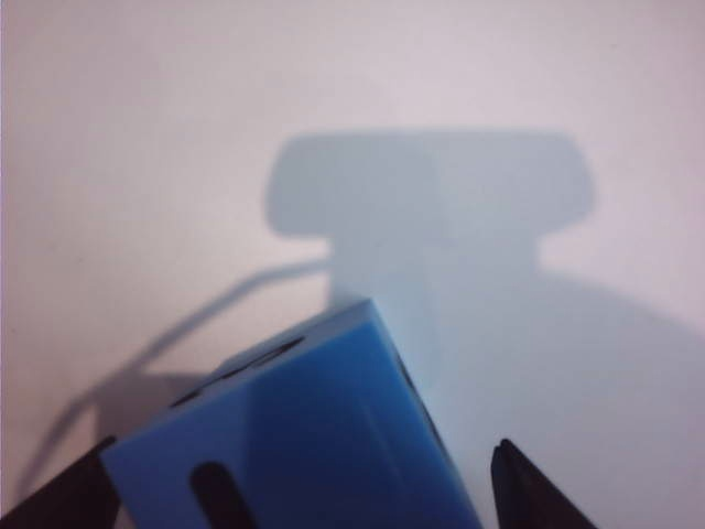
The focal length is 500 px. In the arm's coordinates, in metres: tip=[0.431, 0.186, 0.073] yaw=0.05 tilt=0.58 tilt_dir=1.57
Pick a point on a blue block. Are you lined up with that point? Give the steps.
Blue block: at (310, 432)
Where the gripper would land: (311, 457)
Offset right in the image ≈ 0.000 m
Offset up in the image ≈ 0.009 m
Image right, in the arm's axes = (cos(yaw), sin(yaw)) = (cos(0.05), sin(0.05)) = (0.999, 0.050)
Image up, in the arm's axes = (-sin(yaw), cos(yaw)) = (-0.050, 0.999)
Move = offset right × image right + offset up × image up = 0.000 × (0.999, 0.050) + 0.009 × (-0.050, 0.999) = (0.000, 0.009) m
Target = tip + move = (0.431, 0.186) + (0.000, 0.009) = (0.431, 0.195) m
Length of the move = √(0.000² + 0.009²) = 0.009 m
Lined up (within 0.02 m)? 0.009 < 0.02, so yes
